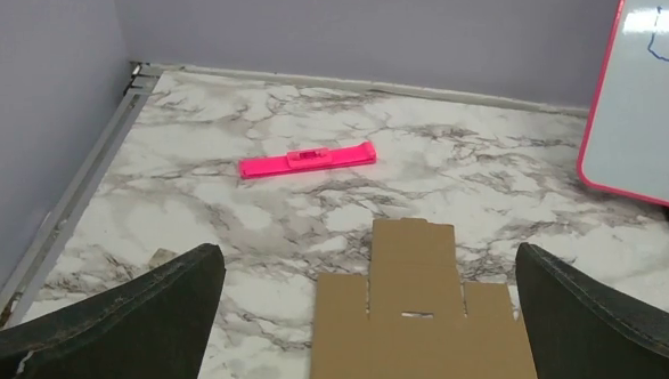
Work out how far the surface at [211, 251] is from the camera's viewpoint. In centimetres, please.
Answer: Depth: 15 centimetres.
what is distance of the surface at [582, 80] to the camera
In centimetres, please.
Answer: The depth is 72 centimetres.
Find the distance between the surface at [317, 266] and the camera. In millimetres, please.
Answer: The surface at [317, 266] sits about 483 millimetres away.
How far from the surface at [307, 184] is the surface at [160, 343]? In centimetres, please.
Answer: My estimate is 46 centimetres.
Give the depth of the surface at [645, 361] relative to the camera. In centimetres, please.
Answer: 7 centimetres or so.
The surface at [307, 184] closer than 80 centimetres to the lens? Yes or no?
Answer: yes
